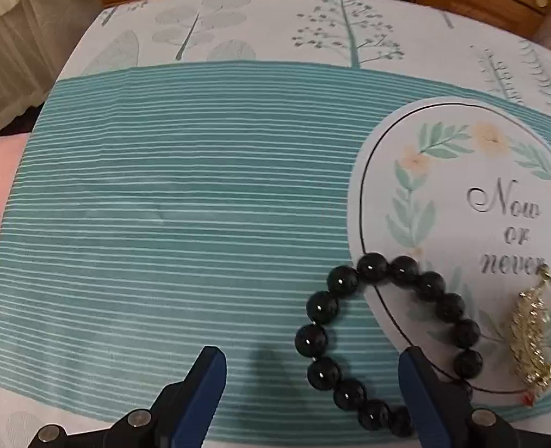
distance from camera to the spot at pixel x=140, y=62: 22.5 cm
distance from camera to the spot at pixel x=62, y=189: 18.5 cm
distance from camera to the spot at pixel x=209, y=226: 17.2 cm
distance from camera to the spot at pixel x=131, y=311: 15.6 cm
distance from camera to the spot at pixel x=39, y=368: 14.4 cm
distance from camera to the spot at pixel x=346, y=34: 23.3 cm
